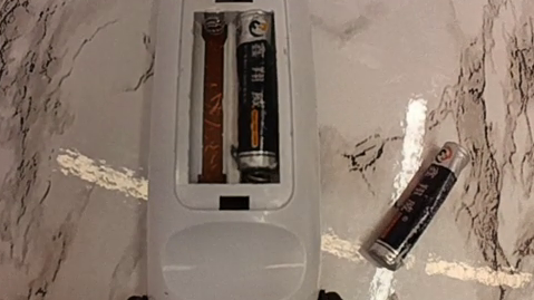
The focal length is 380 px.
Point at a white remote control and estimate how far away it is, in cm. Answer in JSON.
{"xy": [232, 212], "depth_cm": 8.4}
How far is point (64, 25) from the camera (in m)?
0.124
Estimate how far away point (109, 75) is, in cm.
11.7
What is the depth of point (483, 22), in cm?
12.0
